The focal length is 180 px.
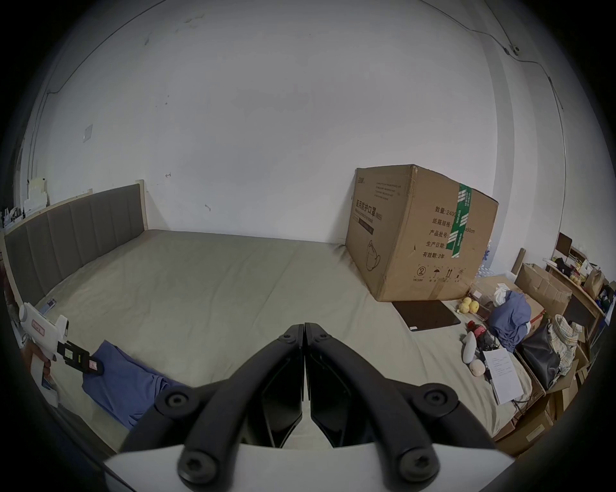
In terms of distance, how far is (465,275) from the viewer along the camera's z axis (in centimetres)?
61.6

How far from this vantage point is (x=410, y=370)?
353 millimetres

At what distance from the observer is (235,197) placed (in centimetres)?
105.1

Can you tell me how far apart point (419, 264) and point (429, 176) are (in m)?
0.31

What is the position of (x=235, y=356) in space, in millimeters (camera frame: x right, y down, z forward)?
(-171, 260, 359)

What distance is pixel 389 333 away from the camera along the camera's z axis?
0.48 meters

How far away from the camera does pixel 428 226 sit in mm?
530

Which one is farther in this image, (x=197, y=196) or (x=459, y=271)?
(x=197, y=196)

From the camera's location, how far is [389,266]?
594 mm

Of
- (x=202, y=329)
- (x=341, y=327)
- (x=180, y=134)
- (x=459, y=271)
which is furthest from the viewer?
(x=180, y=134)

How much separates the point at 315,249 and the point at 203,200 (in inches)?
31.05

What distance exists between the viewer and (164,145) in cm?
86.4

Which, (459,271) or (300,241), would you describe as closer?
(459,271)

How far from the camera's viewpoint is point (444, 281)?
0.62m

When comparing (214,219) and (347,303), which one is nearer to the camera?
(347,303)

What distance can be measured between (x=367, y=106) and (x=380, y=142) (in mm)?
246

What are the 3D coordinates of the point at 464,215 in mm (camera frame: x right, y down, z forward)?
(589, -118, 516)

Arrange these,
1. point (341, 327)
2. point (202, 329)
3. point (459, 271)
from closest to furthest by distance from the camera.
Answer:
point (202, 329), point (341, 327), point (459, 271)

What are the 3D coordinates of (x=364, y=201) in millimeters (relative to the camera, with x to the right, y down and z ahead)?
(287, -227, 881)

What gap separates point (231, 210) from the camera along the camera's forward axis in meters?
1.08

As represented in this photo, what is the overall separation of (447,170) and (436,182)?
0.90 m

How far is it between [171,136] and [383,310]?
1554mm

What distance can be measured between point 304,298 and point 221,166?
0.92 metres
